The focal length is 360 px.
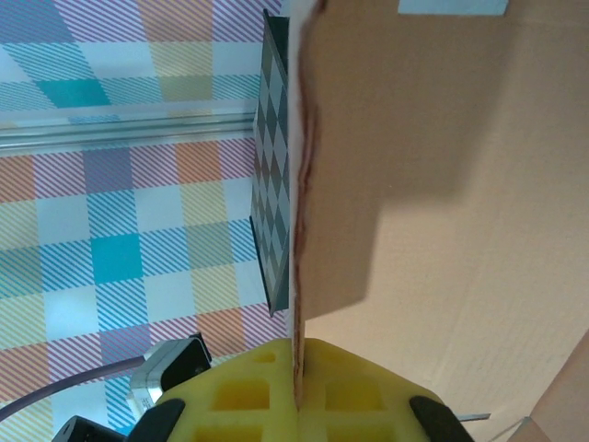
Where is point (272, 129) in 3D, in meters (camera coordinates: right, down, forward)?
(-0.018, -0.094, 0.365)

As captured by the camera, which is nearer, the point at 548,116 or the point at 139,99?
the point at 548,116

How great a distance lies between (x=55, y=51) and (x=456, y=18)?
1.835 feet

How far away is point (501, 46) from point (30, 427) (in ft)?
2.705

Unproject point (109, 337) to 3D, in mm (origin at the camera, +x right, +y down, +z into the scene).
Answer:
(-333, 213, 664)

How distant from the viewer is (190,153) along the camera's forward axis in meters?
0.751

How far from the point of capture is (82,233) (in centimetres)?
68.1

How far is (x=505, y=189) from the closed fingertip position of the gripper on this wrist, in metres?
0.079

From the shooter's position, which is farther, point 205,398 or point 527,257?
point 527,257

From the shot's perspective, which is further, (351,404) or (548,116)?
(548,116)

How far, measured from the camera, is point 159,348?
222 millimetres

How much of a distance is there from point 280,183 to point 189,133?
0.454 metres

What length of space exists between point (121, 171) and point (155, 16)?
35.5 cm

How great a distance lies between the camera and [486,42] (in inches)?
3.41

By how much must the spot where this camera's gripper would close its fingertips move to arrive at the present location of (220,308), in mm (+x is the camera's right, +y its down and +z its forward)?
(-140, 135, 623)

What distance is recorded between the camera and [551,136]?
0.330ft

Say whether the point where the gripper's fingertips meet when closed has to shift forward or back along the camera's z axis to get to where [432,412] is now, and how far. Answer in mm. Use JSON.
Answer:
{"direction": "back", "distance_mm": 35}

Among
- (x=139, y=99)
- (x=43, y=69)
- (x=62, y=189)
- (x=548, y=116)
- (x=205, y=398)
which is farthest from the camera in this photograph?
(x=62, y=189)

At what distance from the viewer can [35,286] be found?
2.132ft

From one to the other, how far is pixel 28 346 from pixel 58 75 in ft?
1.521

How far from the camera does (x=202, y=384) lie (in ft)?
0.224

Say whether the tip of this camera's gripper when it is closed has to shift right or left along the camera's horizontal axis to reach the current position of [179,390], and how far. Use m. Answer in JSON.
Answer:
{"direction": "left", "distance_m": 0.022}

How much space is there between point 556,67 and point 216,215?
2.256ft

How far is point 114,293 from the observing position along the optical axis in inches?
26.67

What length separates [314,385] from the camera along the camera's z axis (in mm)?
69

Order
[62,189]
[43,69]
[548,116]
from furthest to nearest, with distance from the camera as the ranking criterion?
[62,189]
[43,69]
[548,116]

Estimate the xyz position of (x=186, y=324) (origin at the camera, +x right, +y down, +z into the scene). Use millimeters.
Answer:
(-201, 198, 697)
